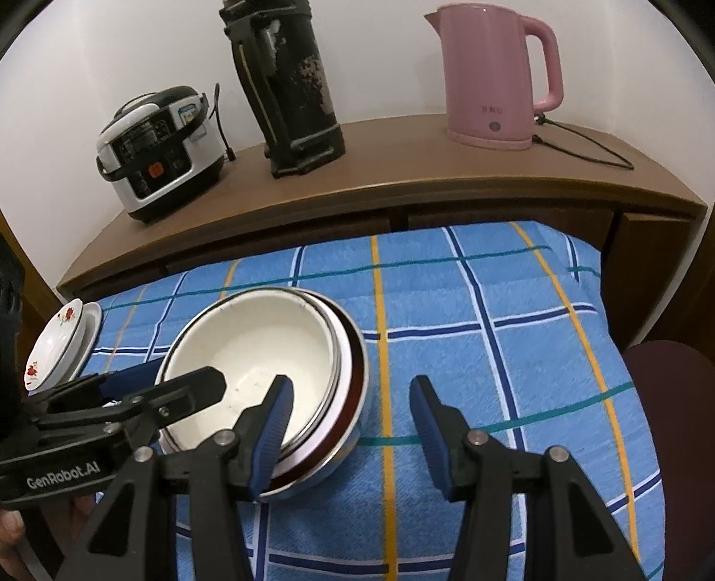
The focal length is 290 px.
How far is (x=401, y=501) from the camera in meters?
0.127

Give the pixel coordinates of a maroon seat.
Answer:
(677, 378)

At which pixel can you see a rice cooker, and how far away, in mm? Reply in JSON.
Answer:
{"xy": [161, 153], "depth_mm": 325}

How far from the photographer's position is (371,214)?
323 millimetres

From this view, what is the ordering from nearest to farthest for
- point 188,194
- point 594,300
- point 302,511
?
point 302,511, point 594,300, point 188,194

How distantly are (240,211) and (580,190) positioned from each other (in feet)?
1.415

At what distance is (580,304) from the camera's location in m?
0.192

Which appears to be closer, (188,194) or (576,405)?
(576,405)

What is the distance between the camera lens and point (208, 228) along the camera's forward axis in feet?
1.060

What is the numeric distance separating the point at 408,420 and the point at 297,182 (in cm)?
30.4

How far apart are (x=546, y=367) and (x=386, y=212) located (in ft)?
0.767

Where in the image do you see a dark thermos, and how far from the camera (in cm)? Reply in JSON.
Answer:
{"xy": [287, 83], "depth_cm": 28.4}

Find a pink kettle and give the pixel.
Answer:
(494, 73)

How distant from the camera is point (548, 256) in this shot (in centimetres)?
23.7

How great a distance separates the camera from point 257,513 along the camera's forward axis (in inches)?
5.12

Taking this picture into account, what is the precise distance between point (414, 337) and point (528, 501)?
0.151 m

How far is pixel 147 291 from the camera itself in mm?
321

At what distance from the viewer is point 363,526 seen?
0.390ft

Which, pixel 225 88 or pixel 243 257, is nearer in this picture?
pixel 243 257

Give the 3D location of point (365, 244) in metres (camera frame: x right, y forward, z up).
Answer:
(0.008, 0.298, 0.048)

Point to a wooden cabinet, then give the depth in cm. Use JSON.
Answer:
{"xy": [405, 186], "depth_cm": 29.4}

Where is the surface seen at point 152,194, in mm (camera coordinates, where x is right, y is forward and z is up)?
(-320, 352, 158)
